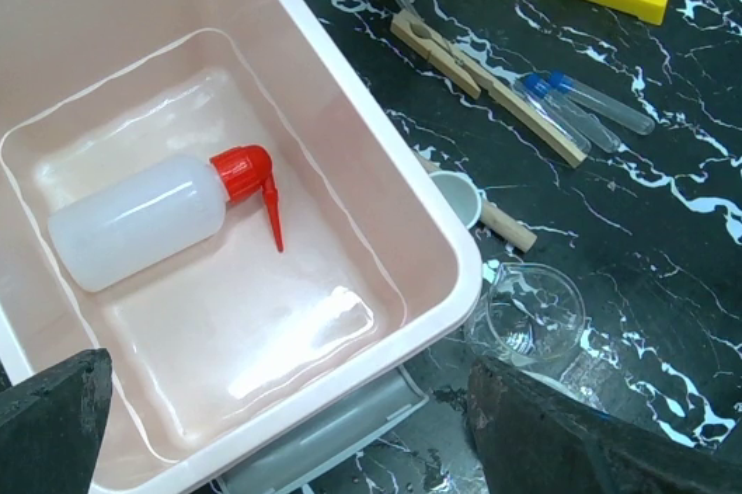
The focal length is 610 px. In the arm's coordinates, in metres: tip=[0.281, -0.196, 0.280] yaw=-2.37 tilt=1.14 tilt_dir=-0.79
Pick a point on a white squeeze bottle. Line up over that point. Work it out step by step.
White squeeze bottle: at (156, 212)
Going straight down, the gripper lands at: (292, 405)
Offset right in the image: about -0.089 m
Offset up in the image: about 0.129 m
Image right, in the arm's axes = (cos(yaw), sin(yaw)) = (cos(-2.37), sin(-2.37)) = (-0.717, -0.697)
Image up, in the arm's axes = (-sin(yaw), cos(yaw)) = (0.697, -0.717)
Move = offset right * image right + offset up * image up = -0.089 * (-0.717, -0.697) + 0.129 * (0.697, -0.717) = (0.154, -0.030) m
New position = tip + move = (0.281, -0.196) + (0.154, -0.030) = (0.435, -0.226) m
Length of the move = sqrt(0.154^2 + (-0.030)^2) = 0.157 m
Lined up to begin with (within 0.02 m)? 0.157 >= 0.02, so no
